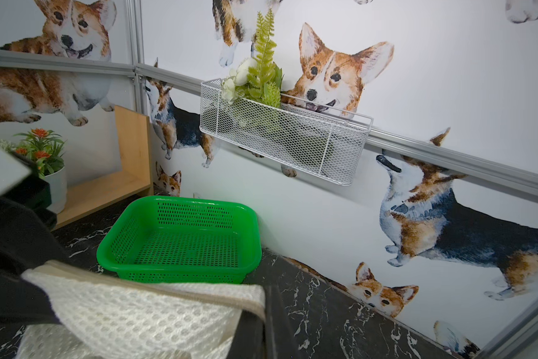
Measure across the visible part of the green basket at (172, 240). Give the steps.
Real size ≈ 37.9 cm
Edges: (104, 238), (259, 240)
Size in the image = √((259 - 104)² + (240 - 238)²) = 155 px
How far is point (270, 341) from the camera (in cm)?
6.4
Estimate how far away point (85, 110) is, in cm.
65.1
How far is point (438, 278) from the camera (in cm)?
51.6
